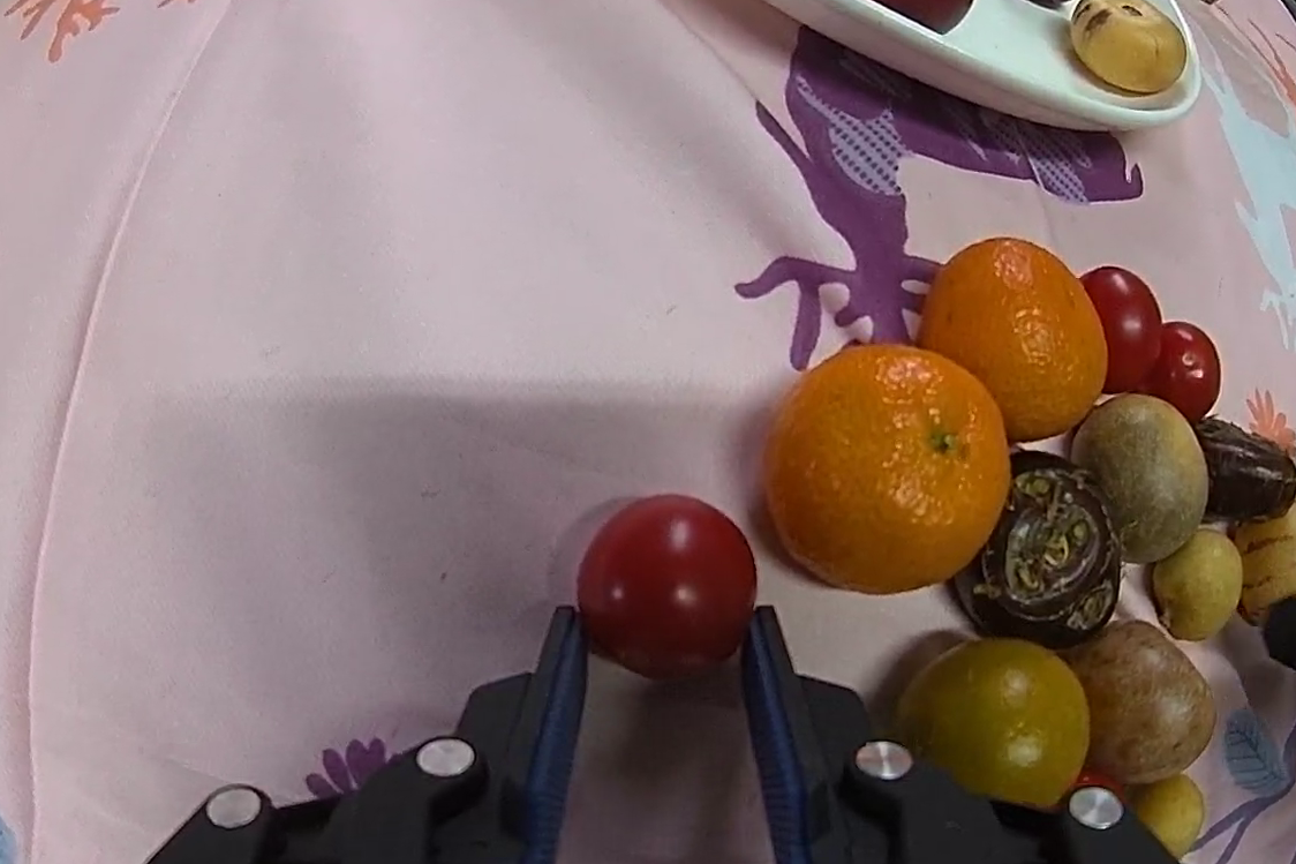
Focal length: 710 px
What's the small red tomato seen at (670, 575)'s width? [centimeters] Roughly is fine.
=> The physical width of the small red tomato seen at (670, 575) comes out to 3 cm.
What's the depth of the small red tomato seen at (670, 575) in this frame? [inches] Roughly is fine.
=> The distance between the lens and the small red tomato seen at (670, 575) is 4 in.
